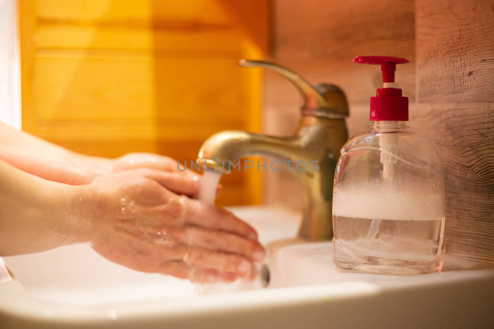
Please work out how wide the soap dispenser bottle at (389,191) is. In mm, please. 84 mm
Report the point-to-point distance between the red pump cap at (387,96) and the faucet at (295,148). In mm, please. 157 mm
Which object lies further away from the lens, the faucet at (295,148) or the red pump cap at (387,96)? the faucet
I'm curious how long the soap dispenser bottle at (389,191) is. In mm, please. 168 mm
